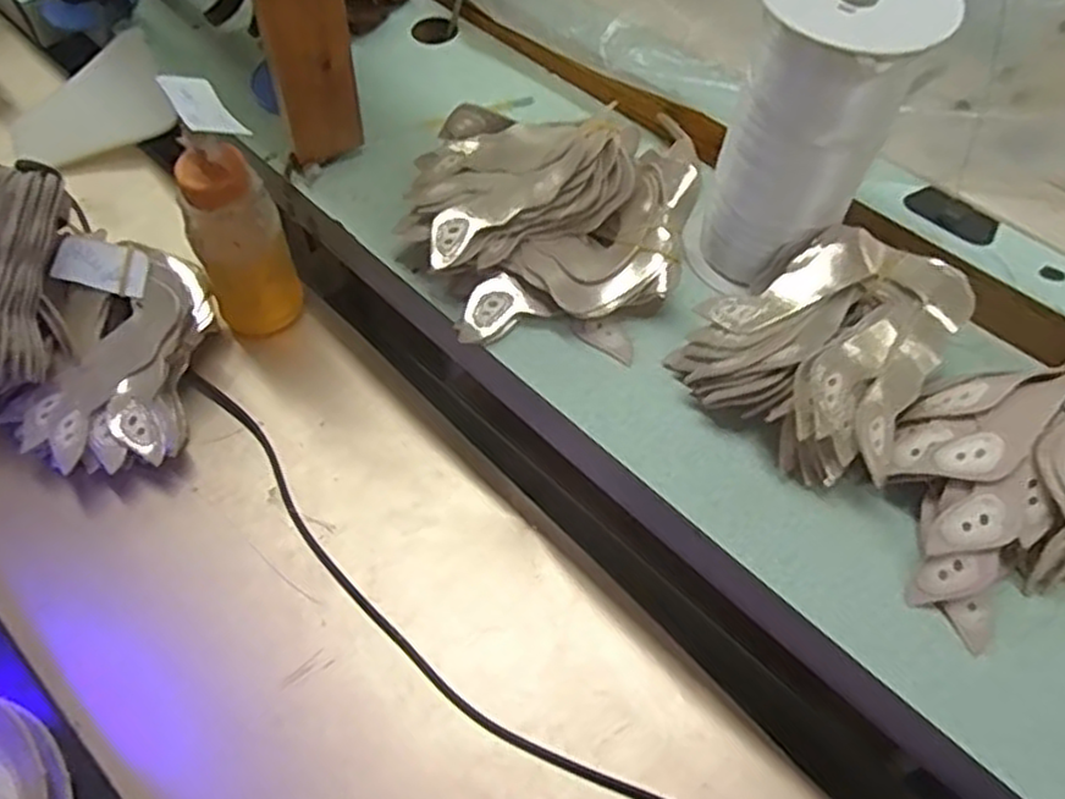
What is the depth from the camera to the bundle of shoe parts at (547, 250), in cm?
44.5
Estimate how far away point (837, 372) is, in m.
0.36
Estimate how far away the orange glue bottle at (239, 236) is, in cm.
44.9
